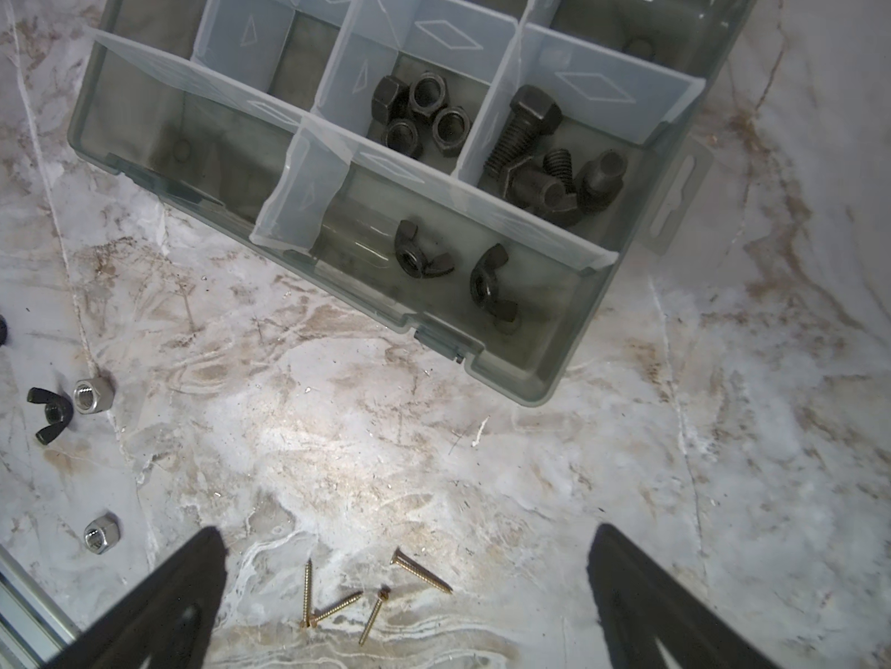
**If a scanner bar swept this photo starting at its right side, which would it pass over sooner, the nut at pixel x=94, y=393 or the black bolt at pixel x=536, y=117? Answer in JSON.**
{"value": "the black bolt"}

**Flicking between left and right images of a stereo camera here, which would appear to jump less: the nut at pixel x=94, y=393 or the black bolt at pixel x=536, y=117? Answer in JSON.**
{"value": "the nut"}

**In standard image coordinates, where y grows downward, which of the black bolt at pixel x=536, y=117 or the nut at pixel x=94, y=393 has the larger y value? Answer in JSON.**
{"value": "the nut"}

**If this photo were flipped horizontally, would the black bolt at pixel x=536, y=117 appear on the left or right side of the gripper? Answer in JSON.**
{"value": "left"}

**A robot must accept the correct claim about distance to the camera. Which does it accept: the black bolt at pixel x=536, y=117 is nearer or the nut at pixel x=94, y=393 is nearer? Answer in JSON.**
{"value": "the black bolt is nearer"}

**Does the nut at pixel x=94, y=393 come after or before the image centre in a left-to-right scan? Answer in JSON.**
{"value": "before"}

